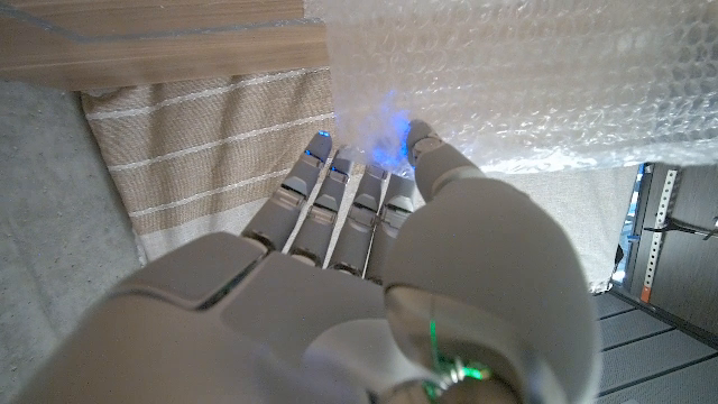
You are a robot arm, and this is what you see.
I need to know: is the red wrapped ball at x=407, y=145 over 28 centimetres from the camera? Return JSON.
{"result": null}

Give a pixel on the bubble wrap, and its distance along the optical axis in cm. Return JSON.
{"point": [516, 77], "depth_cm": 13}

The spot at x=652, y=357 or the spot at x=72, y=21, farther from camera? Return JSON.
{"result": "spot at x=652, y=357"}

